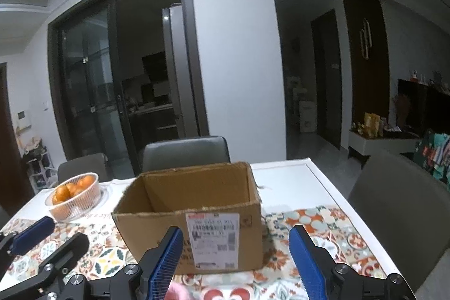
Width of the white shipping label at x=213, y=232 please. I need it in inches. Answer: approx. 2.8 inches
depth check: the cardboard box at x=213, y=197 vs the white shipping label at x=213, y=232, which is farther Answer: the cardboard box
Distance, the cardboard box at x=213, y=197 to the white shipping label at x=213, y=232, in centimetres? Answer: approx. 14.3 centimetres
